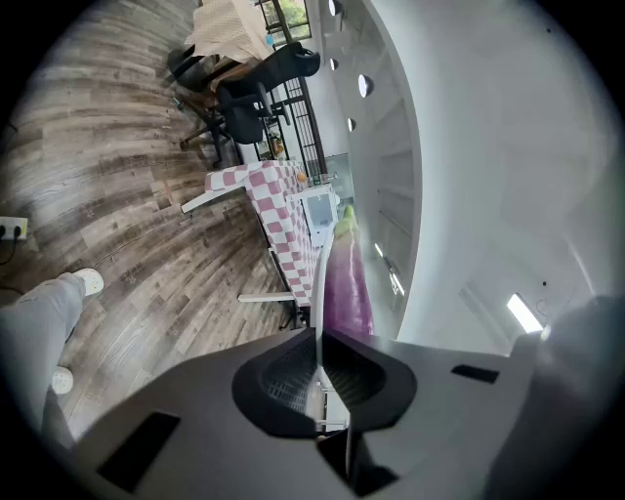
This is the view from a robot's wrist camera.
<question>What depth does the camera see the eggplant at (347,286) at? Give it in feet.</question>
<answer>0.4 ft</answer>
<question>Between the spot at (422,296) and the eggplant at (347,286), how far is it? Give it in feet.</question>
<answer>10.7 ft</answer>
<question>Is the spot at (186,249) less than 6 ft from the camera? Answer yes or no.</question>
<answer>yes</answer>
<question>How far is the spot at (186,249) away from the spot at (437,240)? Give it in feet.</question>
<answer>9.7 ft</answer>
